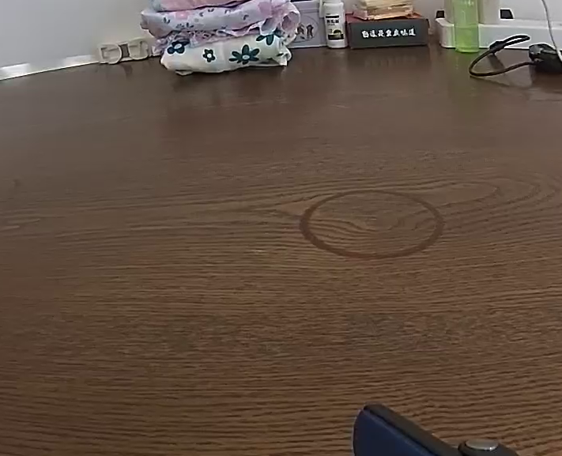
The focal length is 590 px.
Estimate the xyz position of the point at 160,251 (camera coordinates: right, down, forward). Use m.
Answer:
(-0.064, 0.013, 0.311)

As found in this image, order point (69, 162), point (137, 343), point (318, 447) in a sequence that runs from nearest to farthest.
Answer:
point (318, 447)
point (137, 343)
point (69, 162)

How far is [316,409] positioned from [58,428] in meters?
0.10

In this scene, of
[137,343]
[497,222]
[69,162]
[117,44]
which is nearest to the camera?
[137,343]

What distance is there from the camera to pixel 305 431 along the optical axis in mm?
194

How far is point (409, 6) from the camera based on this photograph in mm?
768

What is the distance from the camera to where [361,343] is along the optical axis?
23.2cm

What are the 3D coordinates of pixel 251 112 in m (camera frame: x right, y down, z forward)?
(-0.025, -0.105, 0.528)

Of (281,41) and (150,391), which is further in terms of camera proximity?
(281,41)

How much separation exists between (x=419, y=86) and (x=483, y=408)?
0.43 metres

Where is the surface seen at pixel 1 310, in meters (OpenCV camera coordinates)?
(-0.141, 0.041, 0.272)

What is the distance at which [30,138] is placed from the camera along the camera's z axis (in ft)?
1.76

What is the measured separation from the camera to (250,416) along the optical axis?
201mm

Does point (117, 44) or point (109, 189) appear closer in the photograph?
point (109, 189)

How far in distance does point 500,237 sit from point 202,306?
0.16 metres

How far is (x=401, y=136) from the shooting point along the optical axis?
0.44 meters

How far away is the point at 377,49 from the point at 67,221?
0.52 m

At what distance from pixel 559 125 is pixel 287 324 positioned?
330 mm

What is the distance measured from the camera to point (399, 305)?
253 mm

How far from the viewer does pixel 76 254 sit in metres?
0.32

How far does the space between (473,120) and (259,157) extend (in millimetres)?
184

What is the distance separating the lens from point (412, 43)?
741mm
